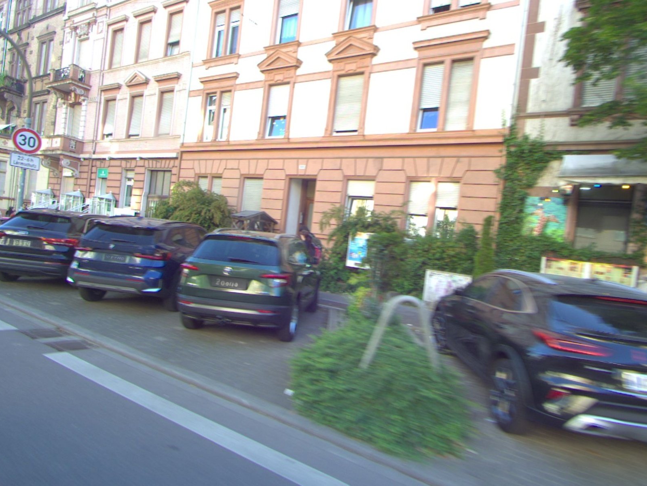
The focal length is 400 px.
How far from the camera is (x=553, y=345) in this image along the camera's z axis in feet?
10.8

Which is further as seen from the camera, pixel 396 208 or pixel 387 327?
pixel 396 208

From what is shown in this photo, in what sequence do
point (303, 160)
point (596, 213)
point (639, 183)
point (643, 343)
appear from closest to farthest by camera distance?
point (643, 343), point (639, 183), point (596, 213), point (303, 160)

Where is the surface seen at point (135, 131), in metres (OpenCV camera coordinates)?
(-9.63, -5.47, 20.92)

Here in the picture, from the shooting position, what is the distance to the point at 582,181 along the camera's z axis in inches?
331

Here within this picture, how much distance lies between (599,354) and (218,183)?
16.2 m

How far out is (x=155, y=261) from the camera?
688 centimetres

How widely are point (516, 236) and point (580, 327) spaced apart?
8090mm

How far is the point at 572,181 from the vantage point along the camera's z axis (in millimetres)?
8525

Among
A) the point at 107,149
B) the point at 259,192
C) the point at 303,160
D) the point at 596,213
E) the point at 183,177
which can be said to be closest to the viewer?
the point at 596,213

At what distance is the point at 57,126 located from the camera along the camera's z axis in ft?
81.5

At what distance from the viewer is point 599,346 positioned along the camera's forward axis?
3128mm

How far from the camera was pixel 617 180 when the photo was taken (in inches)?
318

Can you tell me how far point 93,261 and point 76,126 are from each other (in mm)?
21445

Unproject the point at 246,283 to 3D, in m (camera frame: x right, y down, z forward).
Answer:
(-1.07, 0.55, 5.58)

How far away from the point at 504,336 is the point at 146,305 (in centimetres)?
655

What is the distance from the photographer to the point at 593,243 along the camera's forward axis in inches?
394

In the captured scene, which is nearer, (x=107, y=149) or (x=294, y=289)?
(x=294, y=289)

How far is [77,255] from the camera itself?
22.8 ft

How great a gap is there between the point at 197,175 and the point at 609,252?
15.5 m

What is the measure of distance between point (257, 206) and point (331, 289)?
613 centimetres

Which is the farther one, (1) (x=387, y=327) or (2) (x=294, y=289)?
(1) (x=387, y=327)

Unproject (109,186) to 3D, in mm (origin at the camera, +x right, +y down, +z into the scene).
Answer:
(-11326, -2900, 21592)
